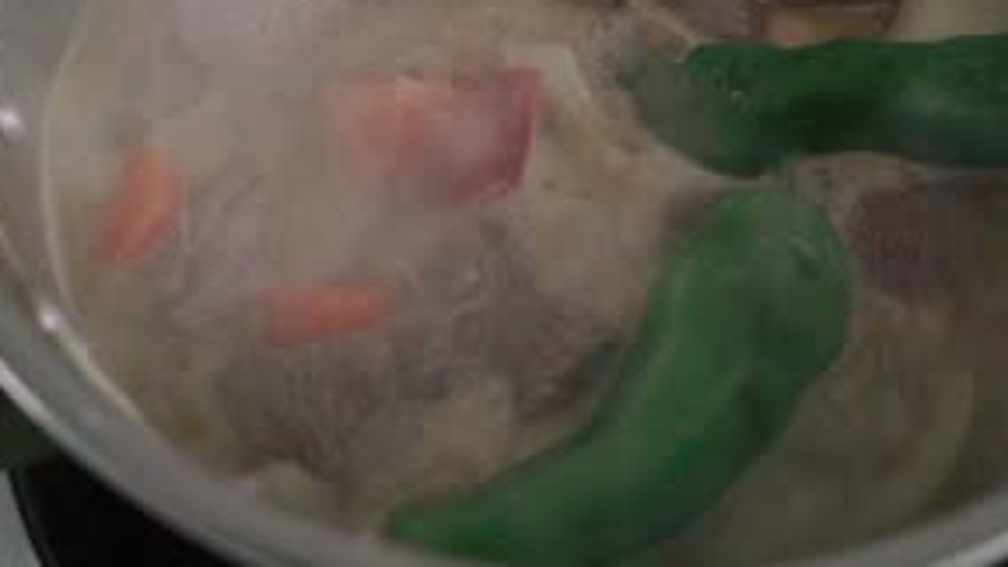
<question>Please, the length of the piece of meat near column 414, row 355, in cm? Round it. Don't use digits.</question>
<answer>seven centimetres</answer>
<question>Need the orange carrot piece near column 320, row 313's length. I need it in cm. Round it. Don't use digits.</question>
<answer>three centimetres</answer>
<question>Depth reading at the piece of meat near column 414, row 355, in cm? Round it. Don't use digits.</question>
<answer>fifty centimetres</answer>
